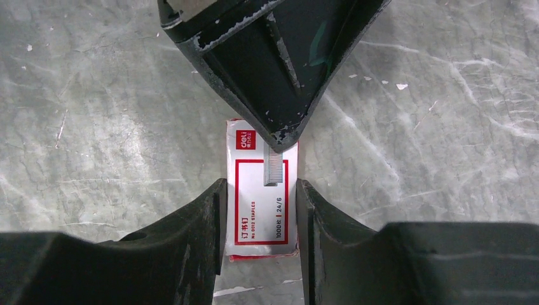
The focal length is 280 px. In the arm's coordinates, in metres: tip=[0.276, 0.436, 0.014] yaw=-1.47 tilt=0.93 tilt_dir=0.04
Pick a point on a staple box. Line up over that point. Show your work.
Staple box: pixel (260, 210)
Going straight down, the gripper lands at: (263, 185)
Error right in the picture ~ -0.001 m
Error up in the picture ~ -0.012 m
Picture right, in the arm's axes = (cos(yaw), sin(yaw)) = (cos(-1.47), sin(-1.47)) = (0.101, -0.995)
Picture up, in the arm's axes = (-sin(yaw), cos(yaw)) = (0.995, 0.101)
Move = error right * picture right + error up * picture up = -0.001 * (0.101, -0.995) + (-0.012) * (0.995, 0.101) = (-0.012, 0.000) m
Target = tip + move = (0.276, 0.436) + (-0.012, 0.000) = (0.264, 0.436) m
Distance to move = sqrt((-0.012)**2 + 0.000**2) = 0.012 m
Lined up before the move (within 0.02 m)? 0.012 < 0.02, so yes
